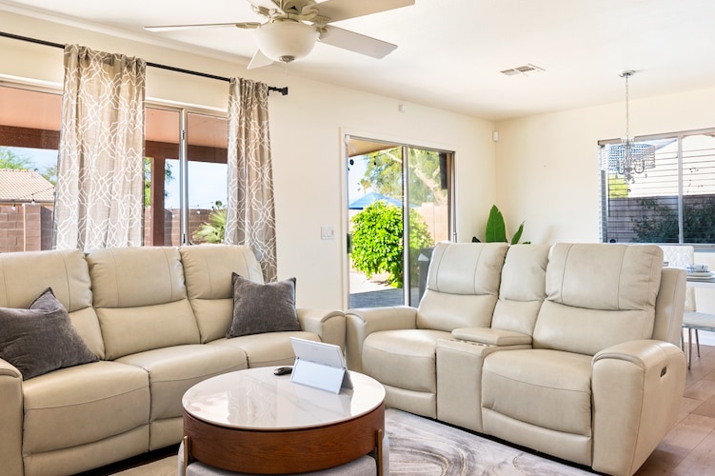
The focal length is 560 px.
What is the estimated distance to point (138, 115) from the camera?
12.2 ft

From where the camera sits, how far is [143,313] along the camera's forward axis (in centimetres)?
332

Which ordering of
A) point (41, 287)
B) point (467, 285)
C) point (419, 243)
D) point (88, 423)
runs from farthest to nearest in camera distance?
1. point (419, 243)
2. point (467, 285)
3. point (41, 287)
4. point (88, 423)

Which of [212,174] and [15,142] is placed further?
[212,174]

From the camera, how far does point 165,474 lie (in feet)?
8.61

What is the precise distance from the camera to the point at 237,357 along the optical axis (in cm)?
309

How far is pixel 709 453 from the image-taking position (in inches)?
116

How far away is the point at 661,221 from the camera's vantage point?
599 cm

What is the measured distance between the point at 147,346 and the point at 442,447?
1.76m

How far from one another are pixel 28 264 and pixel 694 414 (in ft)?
13.3

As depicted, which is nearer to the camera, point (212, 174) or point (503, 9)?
point (503, 9)

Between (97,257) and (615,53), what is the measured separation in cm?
397

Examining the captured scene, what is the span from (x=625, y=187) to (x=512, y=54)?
2690mm

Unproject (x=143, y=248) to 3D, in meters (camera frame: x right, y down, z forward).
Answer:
(-1.37, 0.07, 3.52)

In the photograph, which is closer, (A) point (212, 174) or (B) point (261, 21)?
(B) point (261, 21)

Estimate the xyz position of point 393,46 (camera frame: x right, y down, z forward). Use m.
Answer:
(0.18, -0.98, 2.88)

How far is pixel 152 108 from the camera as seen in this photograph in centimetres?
401

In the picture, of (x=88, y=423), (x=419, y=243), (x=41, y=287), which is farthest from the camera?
(x=419, y=243)

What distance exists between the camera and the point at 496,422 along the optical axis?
9.81 ft

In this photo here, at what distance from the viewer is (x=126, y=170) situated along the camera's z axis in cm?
367

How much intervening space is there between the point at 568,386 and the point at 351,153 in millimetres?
3341

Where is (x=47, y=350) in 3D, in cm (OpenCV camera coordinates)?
(-151, 55, 266)

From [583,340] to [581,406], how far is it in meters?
0.56
